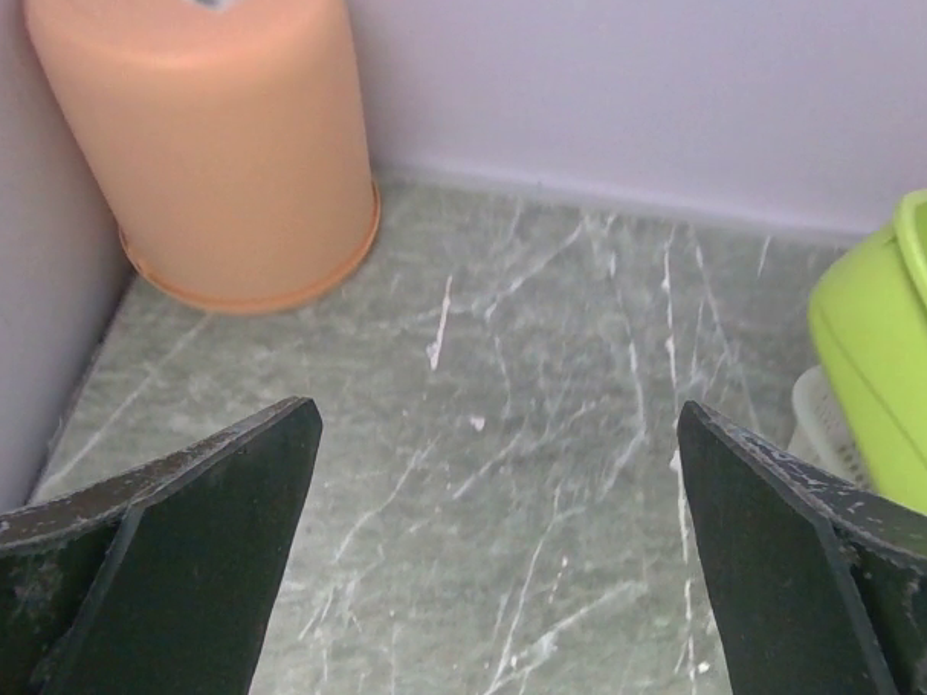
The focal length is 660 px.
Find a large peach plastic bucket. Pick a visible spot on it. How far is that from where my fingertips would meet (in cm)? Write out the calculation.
Where the fingertips would meet: at (496, 410), depth: about 14.9 cm
Large peach plastic bucket: at (194, 52), depth: about 41.2 cm
Ahead = object depth - fingertip depth = 41.2 - 14.9 = 26.3 cm
Right of the fingertips: about -20.1 cm
Down from the fingertips: about -19.4 cm
Distance = sqrt(ahead^2 + right^2 + down^2) = sqrt(26.3^2 + (-20.1)^2 + (-19.4)^2) = 38.4 cm
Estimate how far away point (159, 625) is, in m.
0.085
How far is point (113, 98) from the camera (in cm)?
42.2
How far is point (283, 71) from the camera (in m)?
0.442
